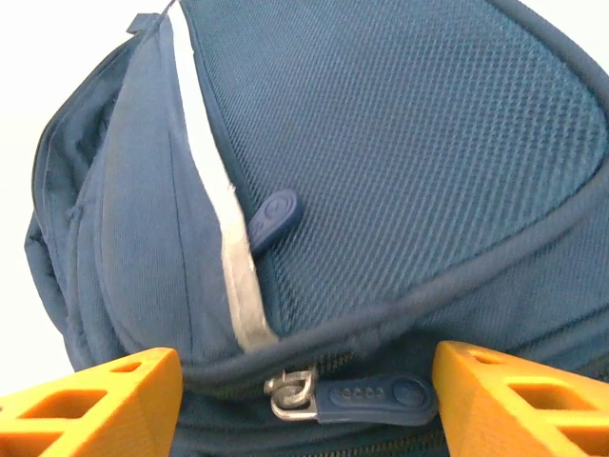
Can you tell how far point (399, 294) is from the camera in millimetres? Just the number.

93

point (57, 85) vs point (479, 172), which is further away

point (57, 85)

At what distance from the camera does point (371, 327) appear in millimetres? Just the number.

94

